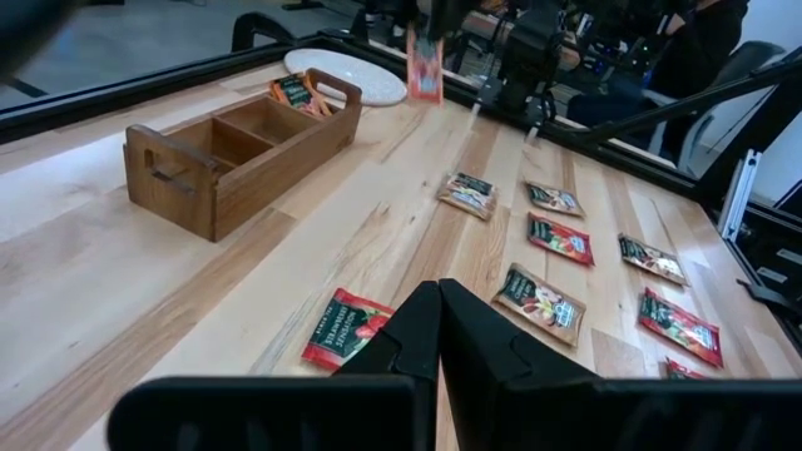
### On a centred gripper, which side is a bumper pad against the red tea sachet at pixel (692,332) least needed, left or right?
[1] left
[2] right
1

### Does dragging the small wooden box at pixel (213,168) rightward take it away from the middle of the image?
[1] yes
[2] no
2

